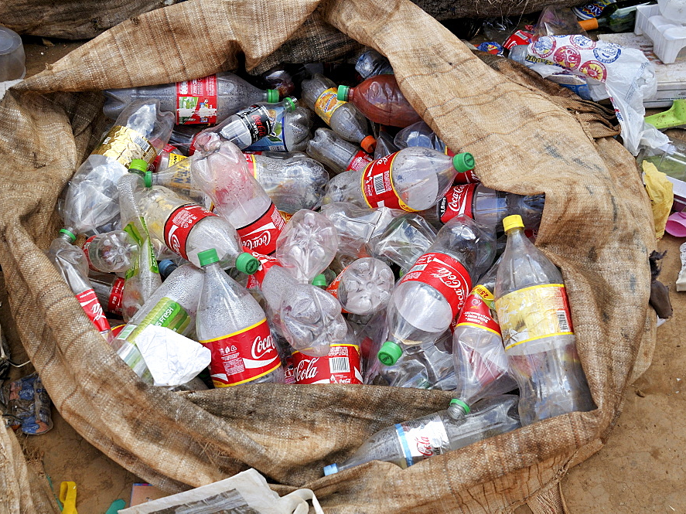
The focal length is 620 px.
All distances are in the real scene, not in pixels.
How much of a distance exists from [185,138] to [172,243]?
85 centimetres

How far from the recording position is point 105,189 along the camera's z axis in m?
2.15

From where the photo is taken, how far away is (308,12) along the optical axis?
7.47 ft

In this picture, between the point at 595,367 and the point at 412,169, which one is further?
the point at 412,169

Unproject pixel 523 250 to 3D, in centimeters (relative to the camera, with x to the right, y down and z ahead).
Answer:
(53, -2, 183)

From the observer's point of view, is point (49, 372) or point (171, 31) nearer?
point (49, 372)

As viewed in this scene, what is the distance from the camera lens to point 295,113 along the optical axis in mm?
2556

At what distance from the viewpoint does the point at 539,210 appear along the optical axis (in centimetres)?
198

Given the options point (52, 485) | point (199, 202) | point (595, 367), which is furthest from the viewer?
point (199, 202)

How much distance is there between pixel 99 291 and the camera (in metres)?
2.07

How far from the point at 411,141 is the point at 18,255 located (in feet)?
4.58

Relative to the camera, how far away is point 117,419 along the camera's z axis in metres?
1.59

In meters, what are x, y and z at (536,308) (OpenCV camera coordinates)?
(0.51, 0.13, 1.64)

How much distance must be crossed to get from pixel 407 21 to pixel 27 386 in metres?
1.83

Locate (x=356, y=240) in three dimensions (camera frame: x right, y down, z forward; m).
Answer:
(0.05, -0.06, 2.16)

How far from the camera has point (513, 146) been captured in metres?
2.01

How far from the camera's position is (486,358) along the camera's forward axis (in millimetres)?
1751

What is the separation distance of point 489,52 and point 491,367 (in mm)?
1783

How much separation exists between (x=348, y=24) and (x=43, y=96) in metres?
1.14

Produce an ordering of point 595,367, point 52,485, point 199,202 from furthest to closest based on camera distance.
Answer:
point 199,202 → point 52,485 → point 595,367

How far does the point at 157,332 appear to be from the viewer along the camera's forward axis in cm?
167

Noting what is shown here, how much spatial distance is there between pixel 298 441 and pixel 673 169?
6.31 ft

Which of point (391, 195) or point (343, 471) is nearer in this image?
point (343, 471)
